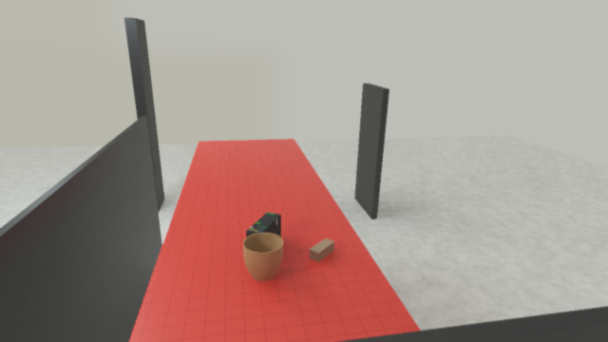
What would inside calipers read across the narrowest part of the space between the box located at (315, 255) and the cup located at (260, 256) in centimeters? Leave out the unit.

8.5

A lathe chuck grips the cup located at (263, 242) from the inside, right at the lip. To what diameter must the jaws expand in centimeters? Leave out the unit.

8.7

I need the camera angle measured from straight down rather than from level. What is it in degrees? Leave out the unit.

71

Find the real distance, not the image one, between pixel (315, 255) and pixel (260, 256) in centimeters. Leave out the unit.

17.0

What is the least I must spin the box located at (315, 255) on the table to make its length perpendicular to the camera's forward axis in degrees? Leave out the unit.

52

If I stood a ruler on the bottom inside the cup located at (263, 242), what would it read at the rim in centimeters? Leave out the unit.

7.9

